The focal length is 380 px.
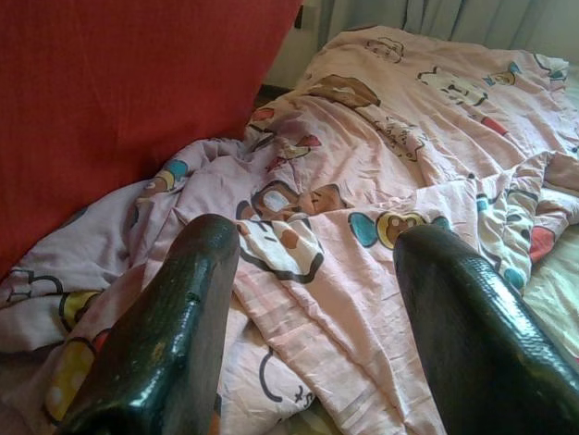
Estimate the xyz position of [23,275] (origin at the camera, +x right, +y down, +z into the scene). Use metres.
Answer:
(-0.260, 0.056, 0.361)

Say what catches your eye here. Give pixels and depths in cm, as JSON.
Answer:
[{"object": "blanket", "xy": [363, 182], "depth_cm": 61.6}]

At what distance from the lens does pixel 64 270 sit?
0.37 meters

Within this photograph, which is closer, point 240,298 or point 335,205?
point 240,298

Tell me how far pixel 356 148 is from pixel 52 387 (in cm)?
57.9

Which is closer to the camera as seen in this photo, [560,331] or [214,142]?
[560,331]

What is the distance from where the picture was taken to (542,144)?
2.685 feet

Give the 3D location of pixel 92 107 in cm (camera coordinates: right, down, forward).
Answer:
(-18.2, -10.2, 34.3)

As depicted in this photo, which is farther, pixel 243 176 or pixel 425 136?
pixel 425 136

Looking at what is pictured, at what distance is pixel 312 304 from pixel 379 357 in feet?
0.29

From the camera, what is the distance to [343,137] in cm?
73.7

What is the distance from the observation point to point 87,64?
0.989 ft

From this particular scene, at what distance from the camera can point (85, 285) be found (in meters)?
0.37

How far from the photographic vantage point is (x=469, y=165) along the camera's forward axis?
2.352ft

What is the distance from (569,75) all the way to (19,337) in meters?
1.54

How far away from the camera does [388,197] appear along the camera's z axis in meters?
0.59

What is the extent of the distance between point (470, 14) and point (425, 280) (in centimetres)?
152.4

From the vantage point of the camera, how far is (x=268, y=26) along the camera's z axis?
0.57m
